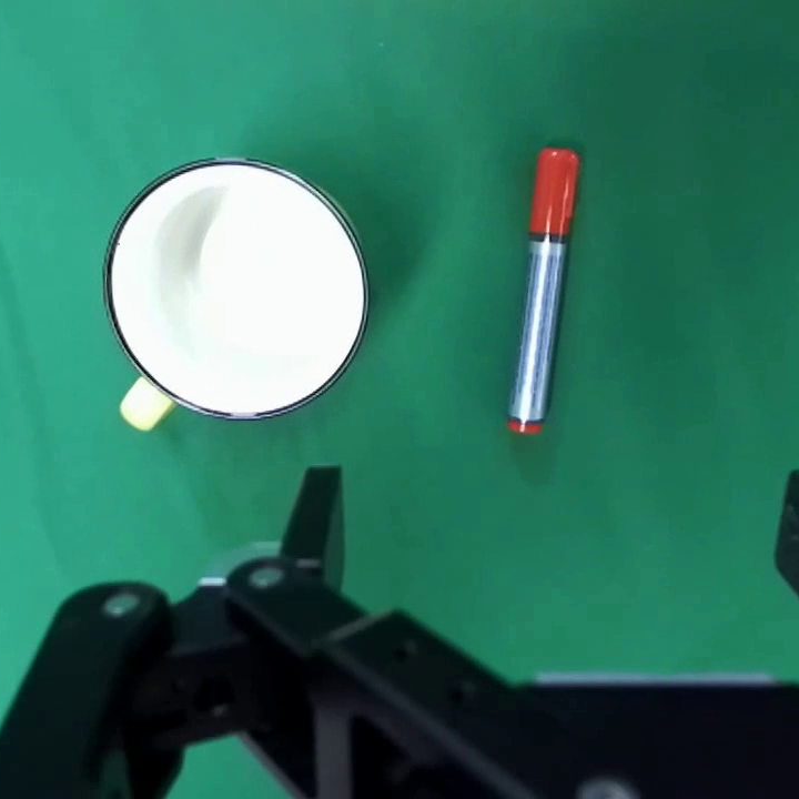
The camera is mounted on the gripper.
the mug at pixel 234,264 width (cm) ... 9.4
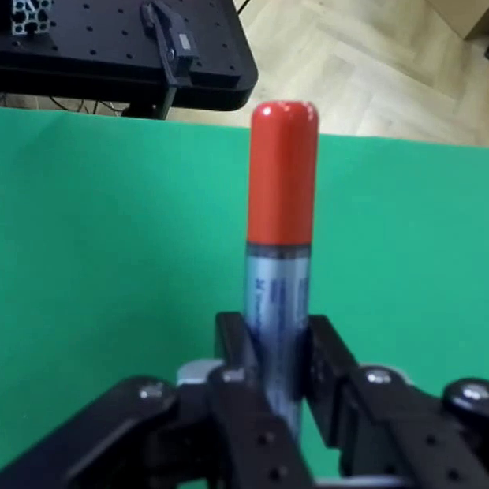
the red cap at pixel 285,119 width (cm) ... 1.7
